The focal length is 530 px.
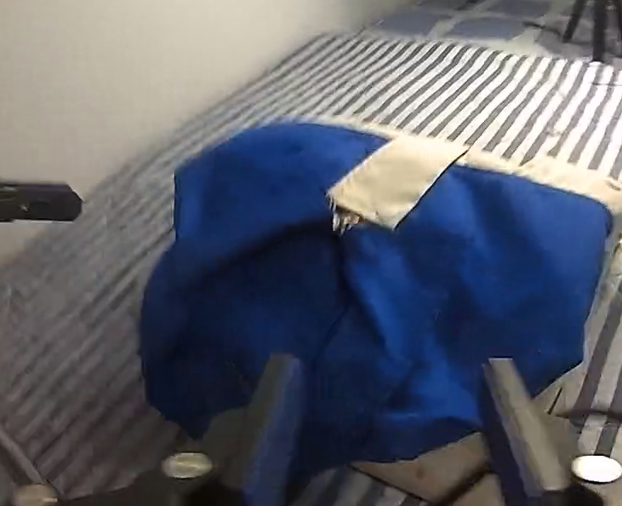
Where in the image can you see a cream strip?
[403, 183]

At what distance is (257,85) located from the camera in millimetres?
725

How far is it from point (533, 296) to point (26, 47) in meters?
0.581

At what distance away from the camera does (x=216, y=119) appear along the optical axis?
668 millimetres

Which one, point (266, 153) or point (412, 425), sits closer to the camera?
point (412, 425)

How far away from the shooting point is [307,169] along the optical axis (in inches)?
15.18

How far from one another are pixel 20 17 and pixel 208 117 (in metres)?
0.284

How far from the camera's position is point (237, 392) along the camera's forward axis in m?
0.300

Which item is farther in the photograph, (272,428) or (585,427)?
(585,427)

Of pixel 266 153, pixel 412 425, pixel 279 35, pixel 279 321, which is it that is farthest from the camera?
pixel 279 35

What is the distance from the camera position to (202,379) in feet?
1.042

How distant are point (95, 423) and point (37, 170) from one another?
0.369 metres

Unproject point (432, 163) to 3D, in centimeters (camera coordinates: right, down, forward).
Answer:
(8.9, -6.6, 37.6)

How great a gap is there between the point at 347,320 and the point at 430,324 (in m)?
0.045

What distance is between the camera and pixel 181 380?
32.6 centimetres

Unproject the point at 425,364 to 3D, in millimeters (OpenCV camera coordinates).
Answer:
(58, 58, 265)

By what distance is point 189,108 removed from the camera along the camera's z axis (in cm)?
73.0

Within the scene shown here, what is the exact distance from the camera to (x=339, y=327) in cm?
28.0
